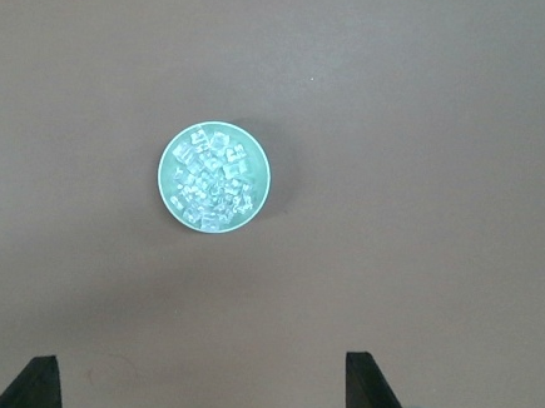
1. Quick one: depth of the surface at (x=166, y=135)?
24.1 inches.
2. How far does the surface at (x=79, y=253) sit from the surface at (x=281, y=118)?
12.6 inches.
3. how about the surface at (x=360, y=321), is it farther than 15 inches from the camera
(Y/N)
Y.
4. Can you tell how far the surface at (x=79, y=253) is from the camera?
24.8 inches.
